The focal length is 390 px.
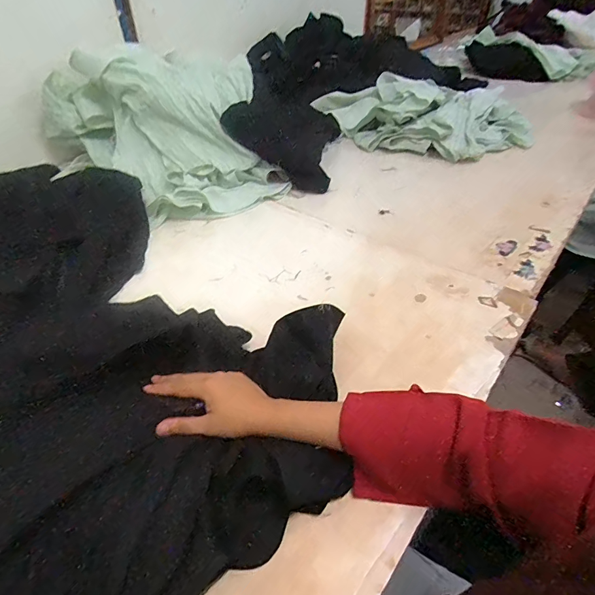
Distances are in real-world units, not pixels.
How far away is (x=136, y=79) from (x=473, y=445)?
1.057 meters

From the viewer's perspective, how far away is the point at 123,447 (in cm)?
39.6

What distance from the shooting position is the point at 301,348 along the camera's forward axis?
0.505m

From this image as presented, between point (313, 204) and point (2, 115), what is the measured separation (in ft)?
2.594

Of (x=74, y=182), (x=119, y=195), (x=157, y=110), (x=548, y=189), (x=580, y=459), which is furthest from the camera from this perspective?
(x=548, y=189)

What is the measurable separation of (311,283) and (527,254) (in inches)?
16.63

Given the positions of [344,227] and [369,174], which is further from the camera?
[369,174]

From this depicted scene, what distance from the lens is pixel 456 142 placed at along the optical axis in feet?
3.533

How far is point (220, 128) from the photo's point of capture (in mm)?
951

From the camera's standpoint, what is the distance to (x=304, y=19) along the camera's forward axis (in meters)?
1.382

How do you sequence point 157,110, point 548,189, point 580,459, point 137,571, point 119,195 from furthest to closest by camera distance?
1. point 548,189
2. point 157,110
3. point 119,195
4. point 137,571
5. point 580,459

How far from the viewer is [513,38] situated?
1660mm

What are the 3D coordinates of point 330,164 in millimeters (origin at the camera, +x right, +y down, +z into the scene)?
(81, -325, 957)

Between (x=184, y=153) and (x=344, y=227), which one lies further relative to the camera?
(x=184, y=153)

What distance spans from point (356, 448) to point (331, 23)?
1.557 metres

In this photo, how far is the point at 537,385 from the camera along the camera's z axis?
1376 mm

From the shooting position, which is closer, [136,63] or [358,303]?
[358,303]

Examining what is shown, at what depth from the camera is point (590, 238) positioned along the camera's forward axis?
1.098 meters

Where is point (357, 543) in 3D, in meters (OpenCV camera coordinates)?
(0.060, 0.242, 0.389)

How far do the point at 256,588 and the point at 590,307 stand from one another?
4.689 ft

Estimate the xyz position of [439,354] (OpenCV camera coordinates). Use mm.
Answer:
(199, 80, 553)

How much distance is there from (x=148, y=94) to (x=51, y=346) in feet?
2.443

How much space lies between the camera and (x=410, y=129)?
1106 mm
